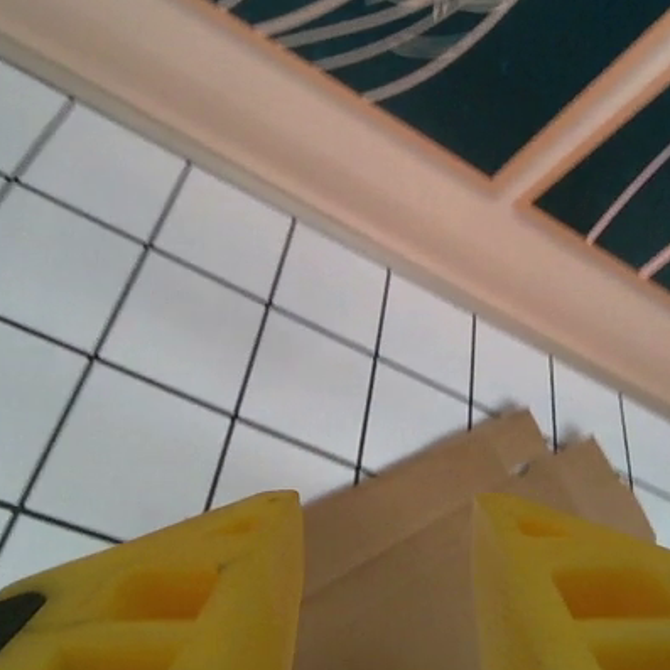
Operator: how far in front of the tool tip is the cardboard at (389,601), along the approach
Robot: 234 millimeters
